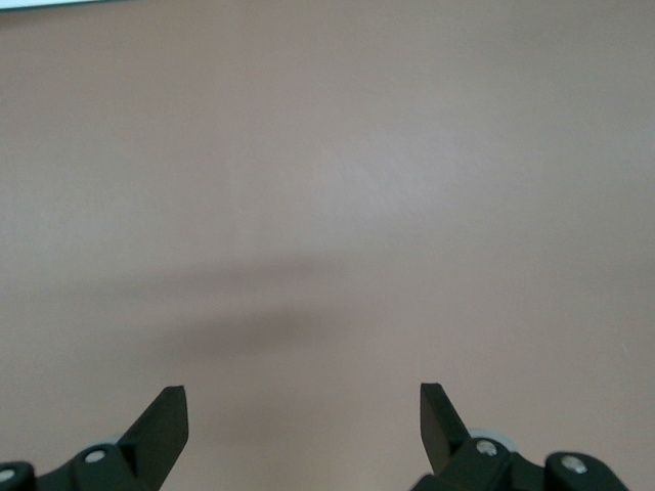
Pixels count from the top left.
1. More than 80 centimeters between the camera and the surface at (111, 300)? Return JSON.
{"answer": false}
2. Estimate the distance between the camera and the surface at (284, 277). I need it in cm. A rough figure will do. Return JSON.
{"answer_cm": 60}
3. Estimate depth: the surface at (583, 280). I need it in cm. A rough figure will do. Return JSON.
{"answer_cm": 60}
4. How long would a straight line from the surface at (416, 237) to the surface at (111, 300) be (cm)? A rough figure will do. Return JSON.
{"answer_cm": 48}
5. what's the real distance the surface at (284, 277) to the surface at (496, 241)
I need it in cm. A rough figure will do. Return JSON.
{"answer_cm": 32}
